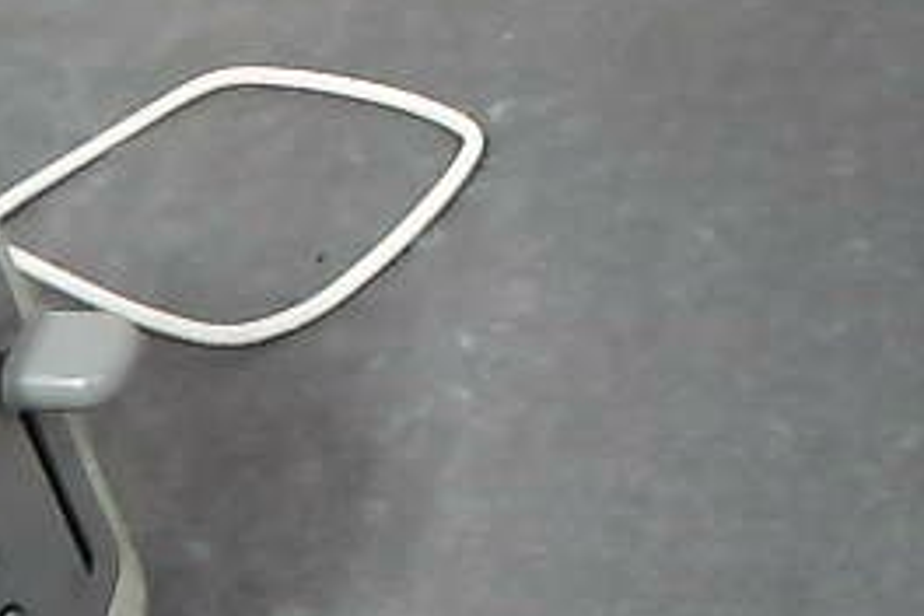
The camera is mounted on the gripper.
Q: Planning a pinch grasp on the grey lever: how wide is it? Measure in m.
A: 0.029 m.
